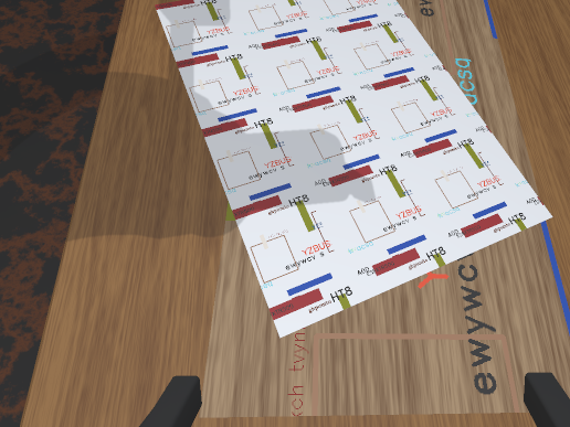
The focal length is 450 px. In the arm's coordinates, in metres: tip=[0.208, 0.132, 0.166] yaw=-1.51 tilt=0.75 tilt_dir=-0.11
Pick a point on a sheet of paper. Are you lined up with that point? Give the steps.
Sheet of paper: pixel (340, 141)
Going straight down, the gripper lands at: (327, 413)
Gap right in the image ≈ 0.005 m
Gap up in the image ≈ 0.181 m
Image right, in the arm's axes = (cos(yaw), sin(yaw)) = (cos(-1.51), sin(-1.51)) = (0.061, -0.998)
Image up, in the arm's axes = (-sin(yaw), cos(yaw)) = (0.998, 0.061)
Move = gap right × image right + gap up × image up = 0.005 × (0.061, -0.998) + 0.181 × (0.998, 0.061) = (0.181, 0.006) m
Target = tip + move = (0.208, 0.132) + (0.181, 0.006) = (0.389, 0.138) m
Distance to move = √(0.181² + 0.006²) = 0.181 m
Lined up (within 0.02 m)? 0.181 ≥ 0.02, so no
